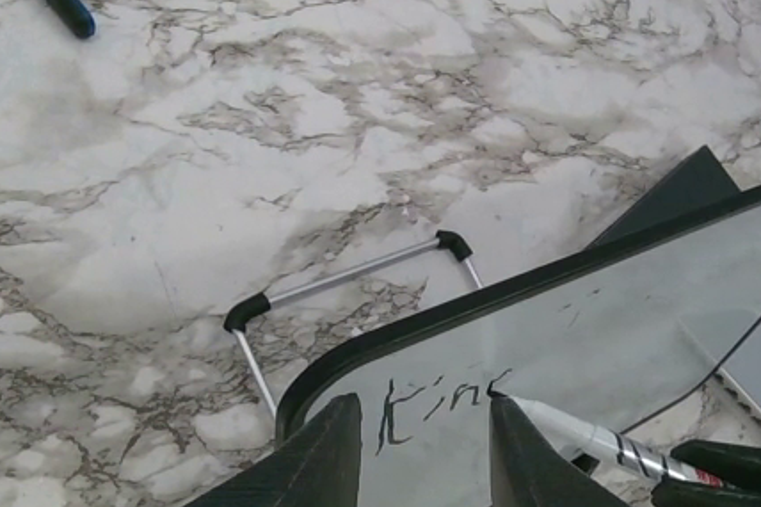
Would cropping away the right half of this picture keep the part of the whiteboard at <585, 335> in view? no
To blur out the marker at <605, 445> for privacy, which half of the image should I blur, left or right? right
